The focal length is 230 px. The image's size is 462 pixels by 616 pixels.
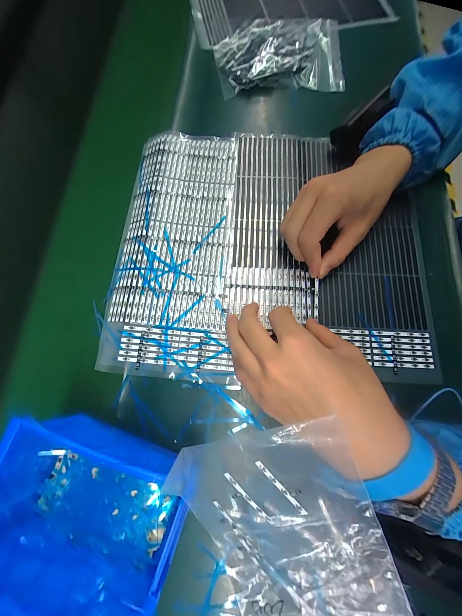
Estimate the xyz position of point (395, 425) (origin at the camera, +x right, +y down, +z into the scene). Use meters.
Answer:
(0.104, 0.075, 0.148)

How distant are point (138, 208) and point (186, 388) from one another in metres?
0.224

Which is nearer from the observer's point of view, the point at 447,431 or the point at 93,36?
the point at 447,431

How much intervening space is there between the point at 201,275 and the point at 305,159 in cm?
21.3

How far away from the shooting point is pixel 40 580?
0.163 metres

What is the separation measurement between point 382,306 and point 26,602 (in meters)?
0.374

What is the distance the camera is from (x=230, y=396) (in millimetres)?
238

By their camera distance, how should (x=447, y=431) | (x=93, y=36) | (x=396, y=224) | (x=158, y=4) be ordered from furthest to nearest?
(x=93, y=36), (x=158, y=4), (x=396, y=224), (x=447, y=431)

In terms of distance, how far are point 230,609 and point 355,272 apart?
0.336 meters

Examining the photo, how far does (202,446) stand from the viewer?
8.93 inches

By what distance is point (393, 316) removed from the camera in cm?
25.7

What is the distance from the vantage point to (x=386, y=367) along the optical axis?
9.53 inches

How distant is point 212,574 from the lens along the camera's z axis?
0.203 m

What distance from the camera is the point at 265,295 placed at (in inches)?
10.28

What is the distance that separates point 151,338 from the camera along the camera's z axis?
24.9cm

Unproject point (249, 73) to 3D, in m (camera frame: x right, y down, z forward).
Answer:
(0.026, -0.329, 0.327)

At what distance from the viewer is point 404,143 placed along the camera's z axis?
0.785ft

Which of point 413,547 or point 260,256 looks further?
point 260,256

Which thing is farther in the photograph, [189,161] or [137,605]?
[189,161]

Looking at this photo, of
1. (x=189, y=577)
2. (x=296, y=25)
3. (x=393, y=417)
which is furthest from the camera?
(x=296, y=25)

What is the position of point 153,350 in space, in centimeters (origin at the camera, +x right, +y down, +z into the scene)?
(-8.2, 4.5, 24.6)

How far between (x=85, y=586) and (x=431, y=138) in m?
0.487

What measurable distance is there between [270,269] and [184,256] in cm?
10.2
